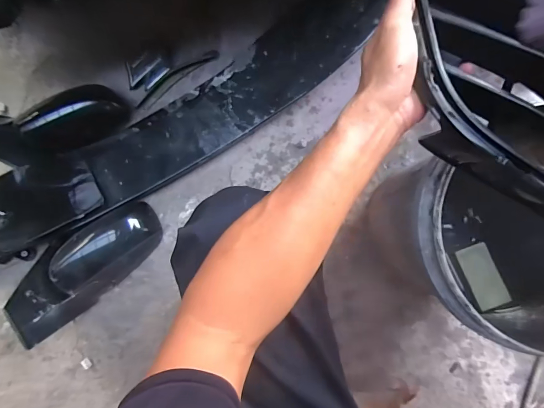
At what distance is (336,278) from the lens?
77.8cm

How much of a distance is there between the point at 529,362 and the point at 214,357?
2.574 feet

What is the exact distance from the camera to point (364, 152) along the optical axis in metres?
0.30

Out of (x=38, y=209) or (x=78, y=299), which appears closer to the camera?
(x=78, y=299)

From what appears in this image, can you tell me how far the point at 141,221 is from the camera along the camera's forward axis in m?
0.75

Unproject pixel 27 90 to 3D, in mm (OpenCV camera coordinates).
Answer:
(-636, -296, 871)

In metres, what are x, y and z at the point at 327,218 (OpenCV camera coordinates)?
(0.047, 0.013, 0.296)

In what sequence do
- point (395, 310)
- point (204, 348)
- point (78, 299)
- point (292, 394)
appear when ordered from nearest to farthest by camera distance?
1. point (204, 348)
2. point (292, 394)
3. point (78, 299)
4. point (395, 310)

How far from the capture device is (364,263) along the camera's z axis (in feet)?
2.55

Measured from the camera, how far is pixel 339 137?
0.994 ft

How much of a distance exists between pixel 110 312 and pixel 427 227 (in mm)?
673

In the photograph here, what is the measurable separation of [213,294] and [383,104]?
0.22m

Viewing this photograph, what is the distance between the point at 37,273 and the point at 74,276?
8.7cm

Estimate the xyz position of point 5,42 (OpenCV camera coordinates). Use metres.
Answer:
(-0.681, -0.411, 0.850)

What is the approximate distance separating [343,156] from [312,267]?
4.01 inches

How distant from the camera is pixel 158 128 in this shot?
75.1 centimetres

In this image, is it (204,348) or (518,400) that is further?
(518,400)

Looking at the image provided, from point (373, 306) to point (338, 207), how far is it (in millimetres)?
546

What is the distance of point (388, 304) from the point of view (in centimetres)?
76.1

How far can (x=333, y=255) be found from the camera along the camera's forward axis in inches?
30.75

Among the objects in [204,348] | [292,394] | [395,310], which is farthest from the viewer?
[395,310]

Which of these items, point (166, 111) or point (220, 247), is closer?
point (220, 247)

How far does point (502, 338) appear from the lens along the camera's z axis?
39.8 cm
